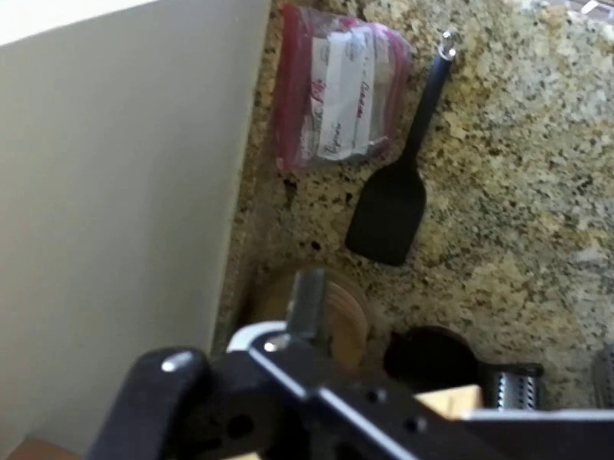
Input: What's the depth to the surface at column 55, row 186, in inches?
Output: 16.1 inches
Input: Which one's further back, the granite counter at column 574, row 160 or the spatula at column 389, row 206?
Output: the spatula
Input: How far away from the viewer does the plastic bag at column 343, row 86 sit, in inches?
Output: 27.1 inches
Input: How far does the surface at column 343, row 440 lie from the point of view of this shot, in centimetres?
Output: 8.9 centimetres
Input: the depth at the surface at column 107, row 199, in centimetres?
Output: 47.6 centimetres
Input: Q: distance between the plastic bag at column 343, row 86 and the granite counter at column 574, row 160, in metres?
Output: 0.315 metres
